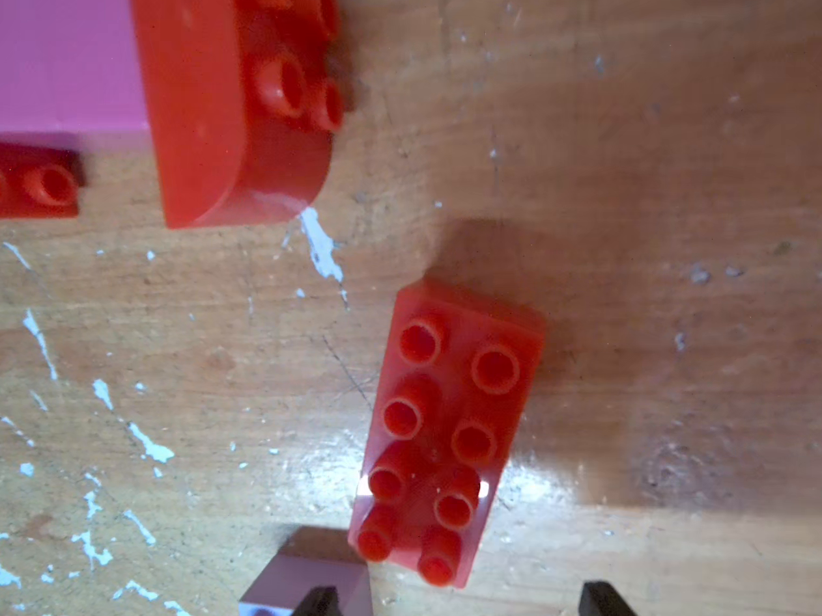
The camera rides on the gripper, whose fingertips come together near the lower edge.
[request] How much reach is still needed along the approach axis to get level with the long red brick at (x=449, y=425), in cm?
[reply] 1.6 cm
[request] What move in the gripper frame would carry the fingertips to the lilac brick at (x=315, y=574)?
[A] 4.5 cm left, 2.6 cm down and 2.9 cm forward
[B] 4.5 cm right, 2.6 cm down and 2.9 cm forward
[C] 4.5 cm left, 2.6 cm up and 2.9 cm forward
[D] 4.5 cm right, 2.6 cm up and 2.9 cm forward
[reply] [A]
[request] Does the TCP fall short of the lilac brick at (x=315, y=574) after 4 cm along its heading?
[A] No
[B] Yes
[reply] [A]
